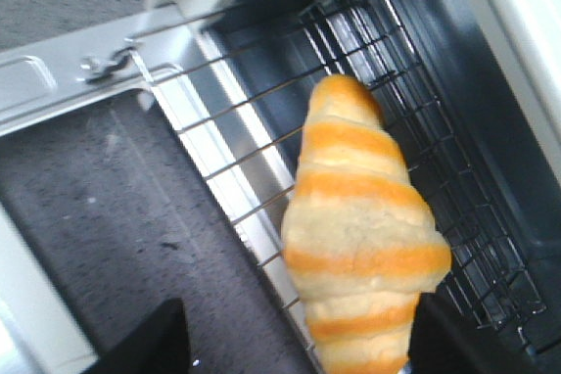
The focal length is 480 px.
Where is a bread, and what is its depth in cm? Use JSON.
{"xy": [364, 250], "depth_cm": 19.3}
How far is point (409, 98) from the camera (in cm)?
35.4
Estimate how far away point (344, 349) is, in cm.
20.4
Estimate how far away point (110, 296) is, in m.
0.249
